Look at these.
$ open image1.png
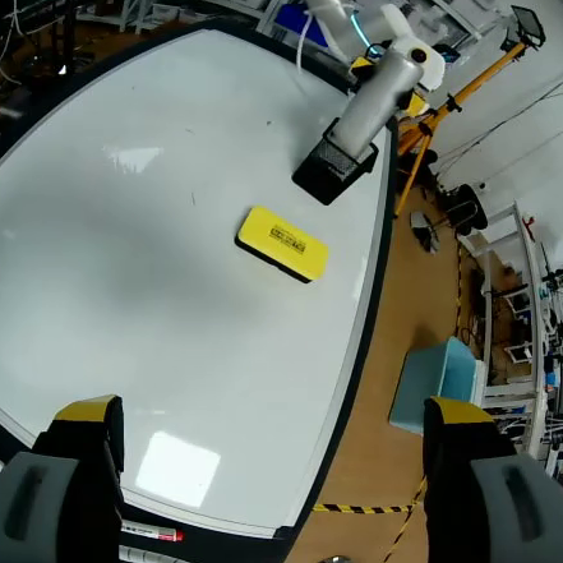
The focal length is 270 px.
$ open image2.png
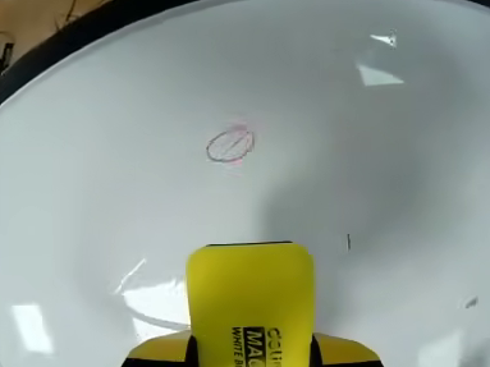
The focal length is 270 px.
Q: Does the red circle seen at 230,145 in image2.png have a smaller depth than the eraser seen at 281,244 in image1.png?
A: Yes.
